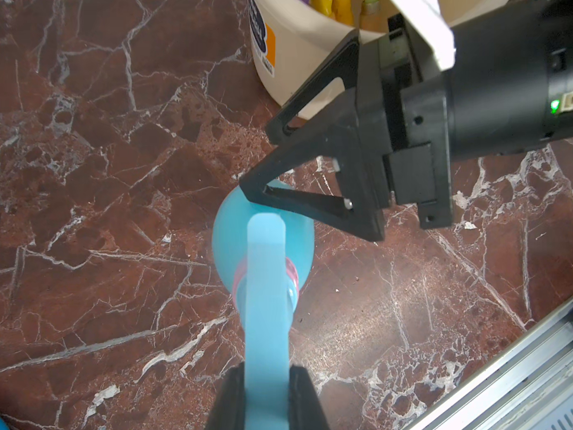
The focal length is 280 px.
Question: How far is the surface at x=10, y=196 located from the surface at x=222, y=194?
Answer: 24.8 centimeters

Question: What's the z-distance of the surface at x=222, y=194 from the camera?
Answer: 34.1 centimeters

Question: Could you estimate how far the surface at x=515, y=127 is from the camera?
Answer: 11.9 centimeters

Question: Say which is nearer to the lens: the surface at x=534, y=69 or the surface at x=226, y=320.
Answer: the surface at x=534, y=69

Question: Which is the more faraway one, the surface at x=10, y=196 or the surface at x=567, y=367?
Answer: the surface at x=567, y=367

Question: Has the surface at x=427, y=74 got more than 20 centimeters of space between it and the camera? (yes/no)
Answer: no

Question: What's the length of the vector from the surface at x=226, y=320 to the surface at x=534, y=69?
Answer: 32.3 centimeters

